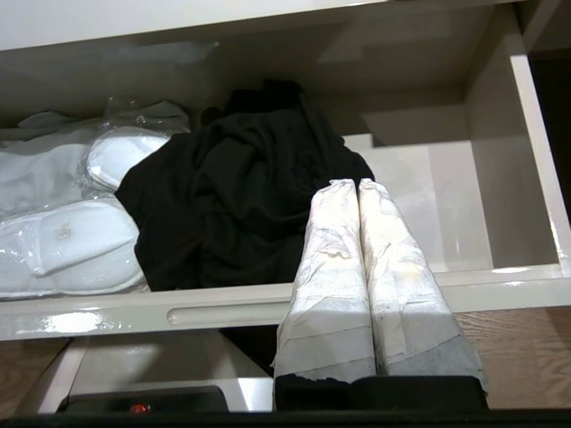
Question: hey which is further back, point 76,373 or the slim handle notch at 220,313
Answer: point 76,373

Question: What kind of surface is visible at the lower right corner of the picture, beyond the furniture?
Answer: It is a brown floor with a wood-grain look.

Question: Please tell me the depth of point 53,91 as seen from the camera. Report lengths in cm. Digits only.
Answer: 50.8

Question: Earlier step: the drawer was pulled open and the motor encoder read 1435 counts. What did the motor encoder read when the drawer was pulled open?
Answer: The motor encoder read 1435 counts.

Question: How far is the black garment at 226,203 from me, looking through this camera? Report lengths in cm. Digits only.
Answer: 35.9

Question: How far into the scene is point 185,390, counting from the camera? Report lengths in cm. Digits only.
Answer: 59.3

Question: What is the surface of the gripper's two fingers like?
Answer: They are wrapped in whitish tape that looks wrinkled and worn, with visible seams.

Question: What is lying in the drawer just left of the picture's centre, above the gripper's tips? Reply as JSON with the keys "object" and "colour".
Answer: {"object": "crumpled cloth or garment", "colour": "black"}

